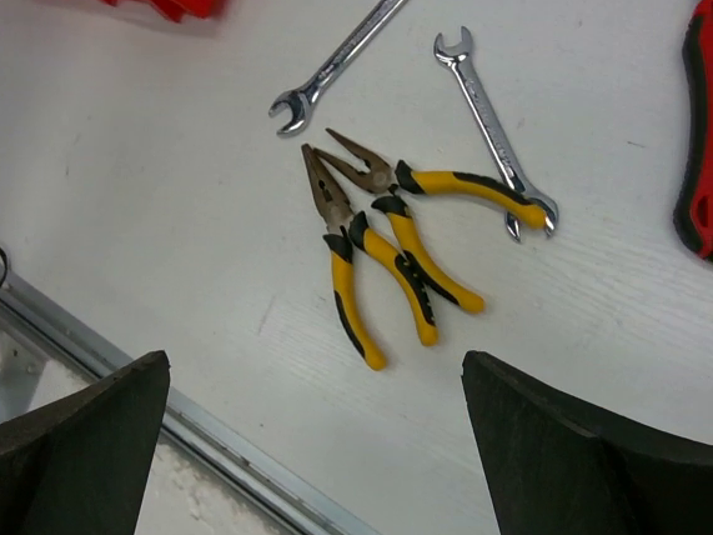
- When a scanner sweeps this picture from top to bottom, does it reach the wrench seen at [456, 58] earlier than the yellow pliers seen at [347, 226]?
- yes
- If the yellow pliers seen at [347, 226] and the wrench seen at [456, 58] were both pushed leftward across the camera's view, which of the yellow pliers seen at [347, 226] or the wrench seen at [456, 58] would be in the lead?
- the yellow pliers
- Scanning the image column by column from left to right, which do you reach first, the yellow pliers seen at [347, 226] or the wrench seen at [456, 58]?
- the yellow pliers
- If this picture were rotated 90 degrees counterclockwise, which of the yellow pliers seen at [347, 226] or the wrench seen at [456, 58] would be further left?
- the wrench
